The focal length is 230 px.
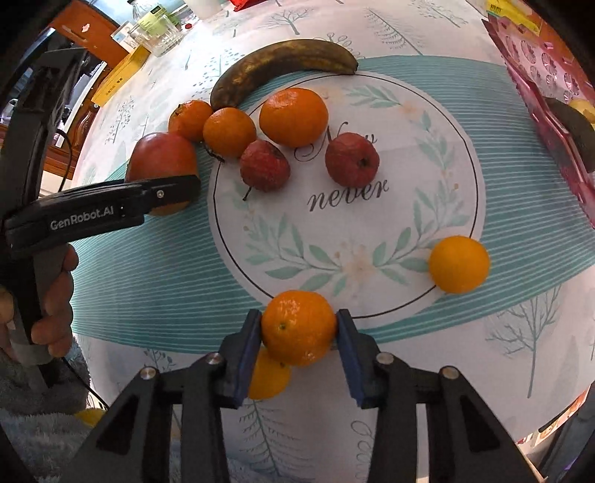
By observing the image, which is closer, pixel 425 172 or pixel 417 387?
pixel 417 387

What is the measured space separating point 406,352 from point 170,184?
0.581 ft

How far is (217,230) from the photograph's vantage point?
15.8 centimetres

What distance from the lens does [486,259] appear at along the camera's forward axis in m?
0.088

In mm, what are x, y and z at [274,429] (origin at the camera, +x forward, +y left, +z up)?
(129, 17, -127)

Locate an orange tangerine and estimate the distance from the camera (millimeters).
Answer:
[298,325], 99 millimeters

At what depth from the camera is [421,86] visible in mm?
126

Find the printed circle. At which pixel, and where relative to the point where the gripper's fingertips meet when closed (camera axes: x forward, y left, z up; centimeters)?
(372, 222), offset (0.0, -4.3, 5.6)

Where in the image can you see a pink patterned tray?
(538, 93)

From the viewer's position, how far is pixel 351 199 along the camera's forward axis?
13.4cm

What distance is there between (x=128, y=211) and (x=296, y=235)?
9.7 centimetres

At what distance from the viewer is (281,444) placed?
0.126 meters

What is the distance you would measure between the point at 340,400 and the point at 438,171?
0.525 feet

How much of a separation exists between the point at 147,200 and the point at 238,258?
7.2 centimetres

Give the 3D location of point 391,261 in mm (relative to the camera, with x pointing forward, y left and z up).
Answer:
(123, -54, -3)

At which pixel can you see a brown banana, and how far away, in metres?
(275,64), 0.144 metres

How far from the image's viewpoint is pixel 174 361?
0.520ft

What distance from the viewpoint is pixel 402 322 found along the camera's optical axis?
118mm

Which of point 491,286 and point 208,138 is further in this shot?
point 208,138

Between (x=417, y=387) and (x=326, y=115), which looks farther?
(x=326, y=115)

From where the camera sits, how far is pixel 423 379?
0.065 metres

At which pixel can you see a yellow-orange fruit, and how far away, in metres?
(460,263), 0.090 metres
